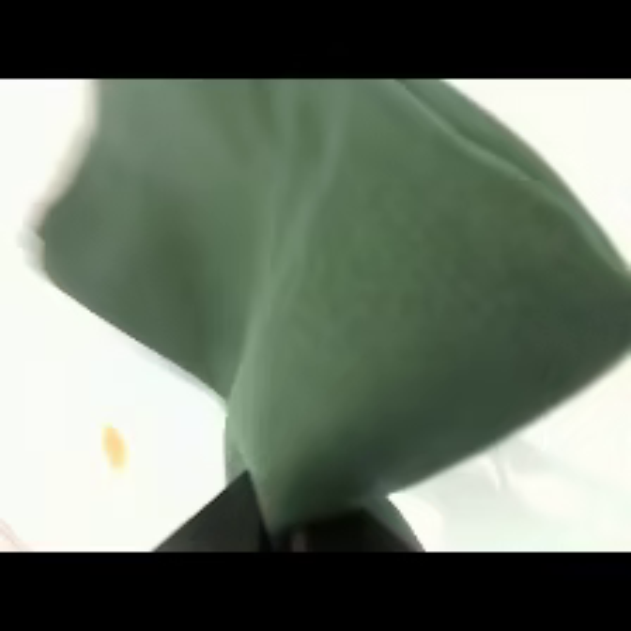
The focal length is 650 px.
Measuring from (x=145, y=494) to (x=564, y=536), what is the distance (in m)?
0.31

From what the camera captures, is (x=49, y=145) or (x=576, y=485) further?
(x=49, y=145)

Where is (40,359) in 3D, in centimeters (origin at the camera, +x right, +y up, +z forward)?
(-20.1, -0.7, 55.6)

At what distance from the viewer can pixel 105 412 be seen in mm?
488

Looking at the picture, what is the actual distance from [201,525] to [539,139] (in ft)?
0.51

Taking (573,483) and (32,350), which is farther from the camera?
(32,350)

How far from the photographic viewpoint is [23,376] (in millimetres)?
594

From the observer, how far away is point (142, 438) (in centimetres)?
45.5

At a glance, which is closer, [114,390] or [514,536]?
[514,536]

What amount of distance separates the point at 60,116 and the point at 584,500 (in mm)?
361

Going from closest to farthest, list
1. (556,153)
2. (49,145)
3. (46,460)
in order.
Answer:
(556,153) → (49,145) → (46,460)

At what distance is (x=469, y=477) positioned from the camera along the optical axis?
0.26 m

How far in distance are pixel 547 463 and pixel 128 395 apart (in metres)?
0.30

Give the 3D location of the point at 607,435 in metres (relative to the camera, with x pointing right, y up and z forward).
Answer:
(0.111, -0.028, 0.216)

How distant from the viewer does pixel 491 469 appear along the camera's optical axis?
0.825 ft

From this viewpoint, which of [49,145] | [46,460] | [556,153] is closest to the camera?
[556,153]

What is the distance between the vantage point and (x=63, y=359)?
1.711 feet

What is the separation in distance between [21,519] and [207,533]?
62.3 centimetres

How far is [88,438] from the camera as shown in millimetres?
521

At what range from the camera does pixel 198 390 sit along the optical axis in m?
0.39

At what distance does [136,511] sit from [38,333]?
0.580 feet

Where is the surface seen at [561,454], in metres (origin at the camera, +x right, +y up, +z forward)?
(0.102, -0.037, 0.229)

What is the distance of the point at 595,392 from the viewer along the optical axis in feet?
0.71
